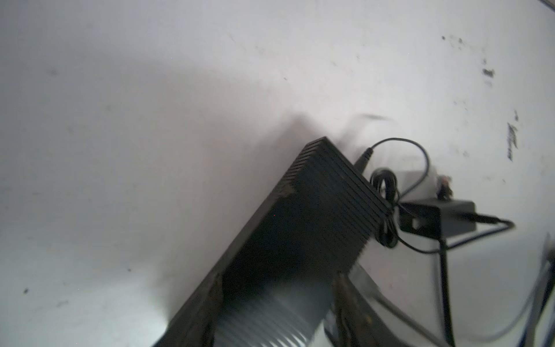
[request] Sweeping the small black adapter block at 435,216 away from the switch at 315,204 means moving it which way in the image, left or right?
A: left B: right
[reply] B
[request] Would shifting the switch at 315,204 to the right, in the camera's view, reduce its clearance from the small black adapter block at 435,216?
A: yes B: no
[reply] A
